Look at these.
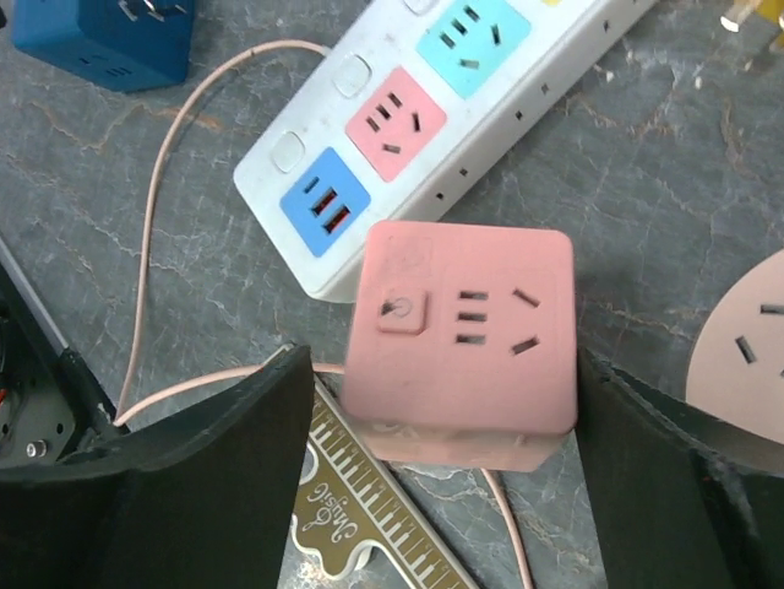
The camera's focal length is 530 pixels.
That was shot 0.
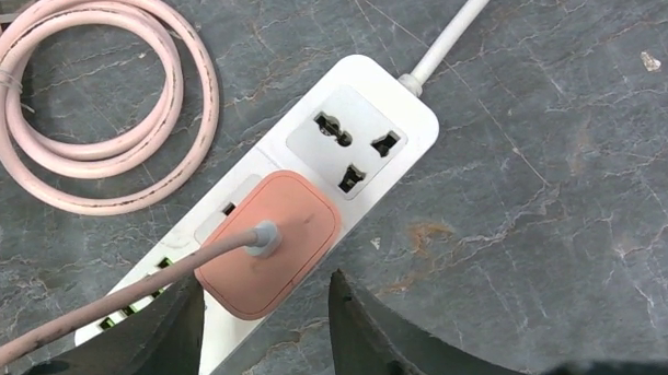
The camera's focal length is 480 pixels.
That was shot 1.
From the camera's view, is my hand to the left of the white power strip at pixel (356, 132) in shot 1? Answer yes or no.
Yes.
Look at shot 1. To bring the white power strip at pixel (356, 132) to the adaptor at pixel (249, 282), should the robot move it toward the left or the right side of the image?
left
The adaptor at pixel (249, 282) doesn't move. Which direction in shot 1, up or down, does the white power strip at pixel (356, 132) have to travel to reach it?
down
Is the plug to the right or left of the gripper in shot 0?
left
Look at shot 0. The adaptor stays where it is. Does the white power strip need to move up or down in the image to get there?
down
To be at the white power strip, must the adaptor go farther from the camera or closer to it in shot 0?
farther
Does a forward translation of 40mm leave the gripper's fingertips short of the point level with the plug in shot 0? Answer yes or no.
Yes.
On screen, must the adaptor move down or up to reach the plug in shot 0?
up
